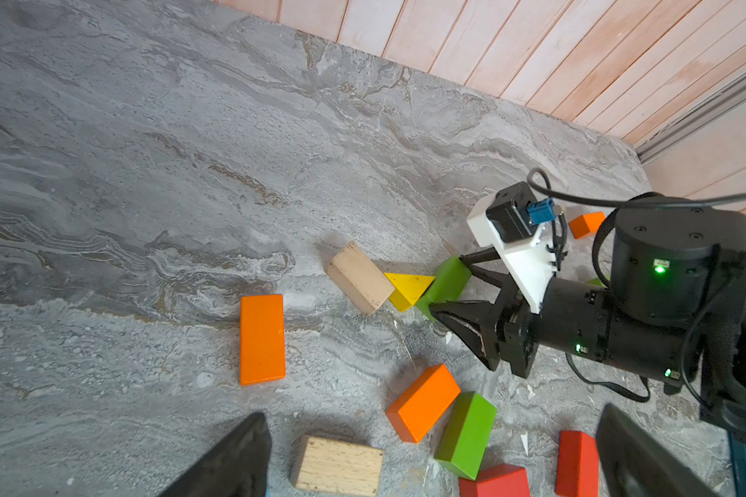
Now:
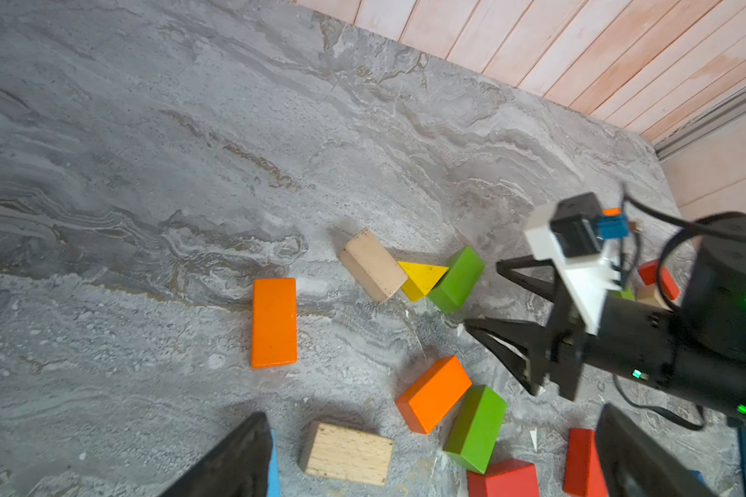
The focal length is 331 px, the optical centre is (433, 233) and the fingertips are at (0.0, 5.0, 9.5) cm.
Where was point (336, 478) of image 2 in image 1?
[327, 491]
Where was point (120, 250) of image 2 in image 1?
[106, 273]
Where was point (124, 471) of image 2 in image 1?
[113, 494]
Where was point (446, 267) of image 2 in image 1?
[433, 276]
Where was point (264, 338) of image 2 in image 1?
[252, 354]
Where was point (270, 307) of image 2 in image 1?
[258, 323]
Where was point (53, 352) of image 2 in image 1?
[39, 378]
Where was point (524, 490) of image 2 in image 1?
[516, 495]
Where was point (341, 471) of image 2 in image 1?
[331, 483]
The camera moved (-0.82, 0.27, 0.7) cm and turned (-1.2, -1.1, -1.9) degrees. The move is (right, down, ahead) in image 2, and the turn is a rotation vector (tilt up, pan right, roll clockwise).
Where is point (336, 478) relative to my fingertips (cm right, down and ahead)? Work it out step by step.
Match in image 1: (327, 491)
Lens distortion: small, but non-square pixels can throw off triangulation
Estimated depth ≈ 22.6 cm
Right of the camera ≈ -6.6 cm
Down from the camera ≈ 15.7 cm
From the fingertips = (right, down, depth) - fingertips = (-6.6, 15.7, 22.6) - (0.0, 5.0, 9.5) = (-6.6, 10.7, 13.1) cm
Between the fingers? no
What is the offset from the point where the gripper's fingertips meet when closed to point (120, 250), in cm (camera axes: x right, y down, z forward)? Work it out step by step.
Match in image 1: (106, 273)
Lens distortion: small
With the camera's turn undone = (106, 273) rotated by (1.2, 1.1, 1.9) degrees = (118, 255)
Shift in y = 255 - 250 = 5 px, too small to triangulate
Estimated depth ≈ 23.3 cm
Right of the camera = (x - centre x) × depth / focal length = (120 - 433) × 23.3 / 331 = -22.0 cm
Down from the camera = (y - centre y) × depth / focal length = (250 - 233) × 23.3 / 331 = 1.2 cm
From the fingertips = (right, down, depth) - fingertips = (-22.0, 1.2, 23.3) - (0.0, 5.0, 9.5) = (-22.0, -3.8, 13.8) cm
Between the fingers? no
